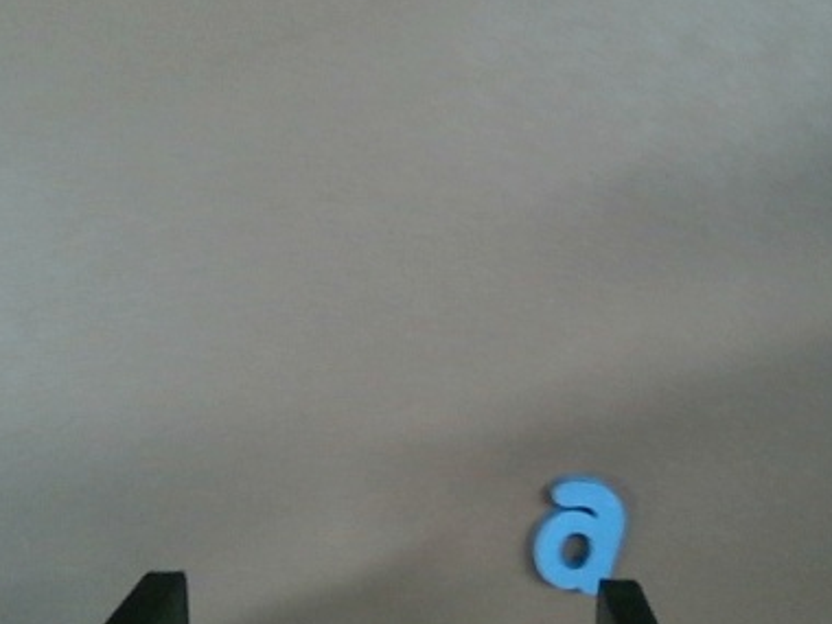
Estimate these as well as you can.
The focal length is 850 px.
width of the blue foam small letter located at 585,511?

roughly 2.3 centimetres

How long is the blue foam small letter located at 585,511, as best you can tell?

roughly 3.4 centimetres

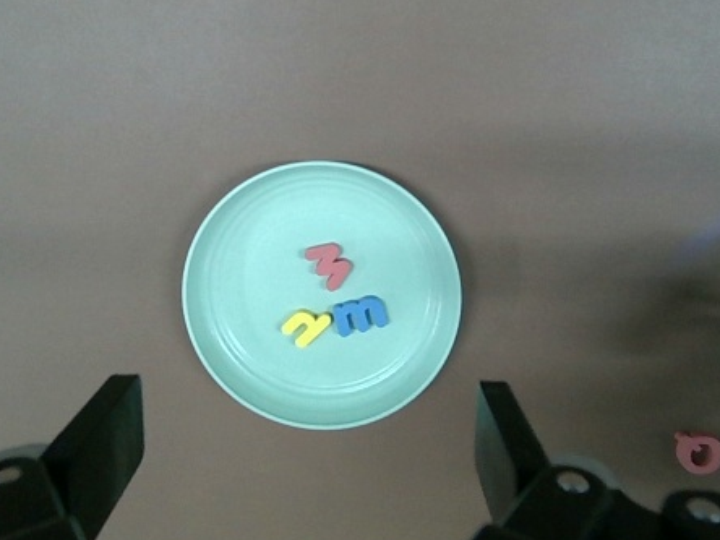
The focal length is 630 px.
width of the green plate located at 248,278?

roughly 19.9 centimetres

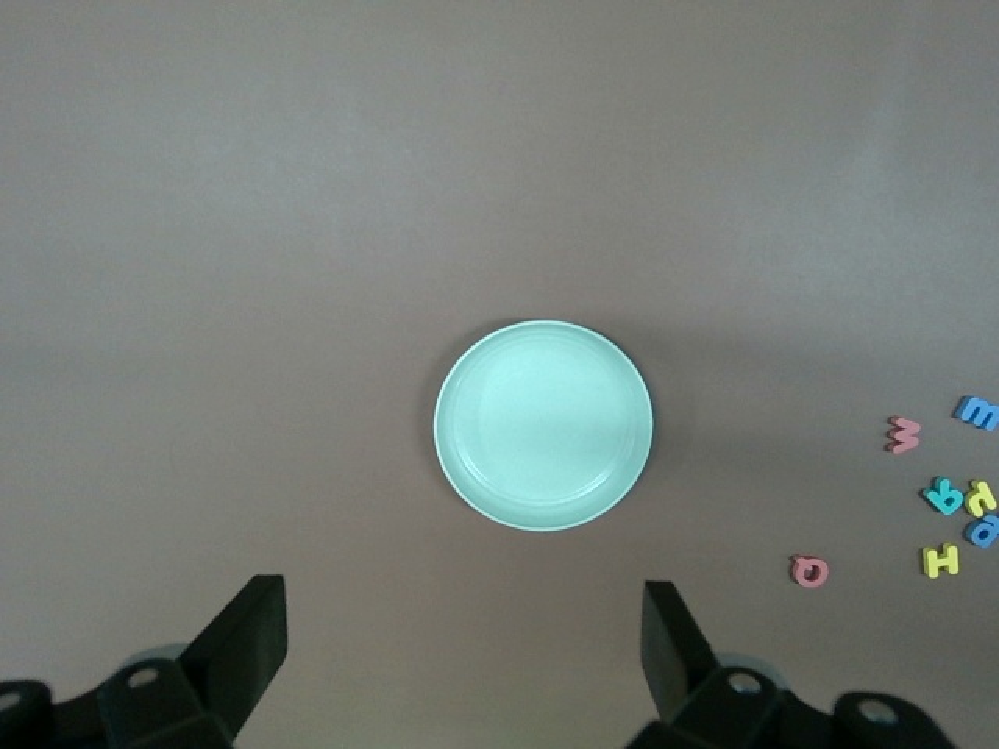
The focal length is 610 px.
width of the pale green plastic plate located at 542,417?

roughly 19.9 centimetres

